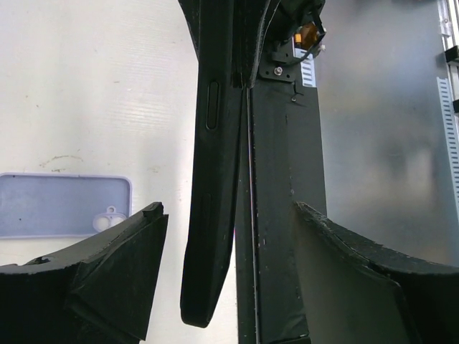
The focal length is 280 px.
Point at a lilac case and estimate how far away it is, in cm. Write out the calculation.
Position in the image: (41, 206)
Opposite edges: (65, 175), (65, 236)
Span in pixels = 236 - 175 = 61 px
Physical span ≈ 7.4 cm
Distance from the camera = focal length · physical span / span in pixels = 280 · 7.4 / 61 = 34.0 cm
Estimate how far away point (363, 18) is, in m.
0.57
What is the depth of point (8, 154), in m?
0.33
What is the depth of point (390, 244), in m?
0.50
